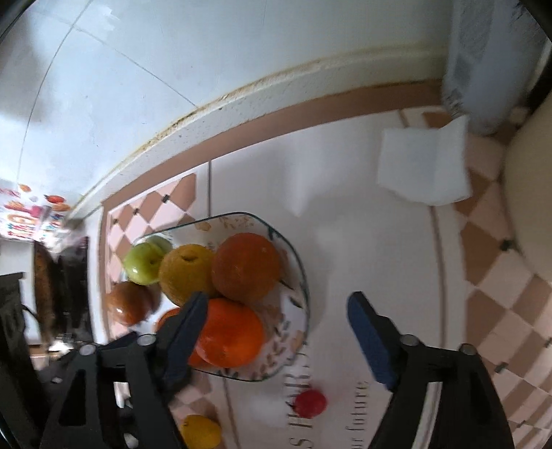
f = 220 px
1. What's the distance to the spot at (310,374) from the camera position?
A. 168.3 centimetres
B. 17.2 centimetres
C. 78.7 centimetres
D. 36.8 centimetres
B
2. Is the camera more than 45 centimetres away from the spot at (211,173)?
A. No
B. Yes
A
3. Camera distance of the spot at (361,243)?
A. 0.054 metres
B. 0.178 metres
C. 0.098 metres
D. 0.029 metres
B
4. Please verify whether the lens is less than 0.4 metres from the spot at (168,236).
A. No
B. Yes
B
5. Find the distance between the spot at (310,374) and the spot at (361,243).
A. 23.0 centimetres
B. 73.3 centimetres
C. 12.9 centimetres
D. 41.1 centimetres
C
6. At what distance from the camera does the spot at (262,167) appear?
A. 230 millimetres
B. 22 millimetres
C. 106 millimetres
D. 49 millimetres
A
